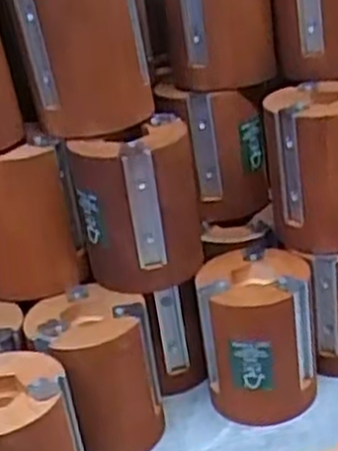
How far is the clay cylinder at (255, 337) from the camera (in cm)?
55.8
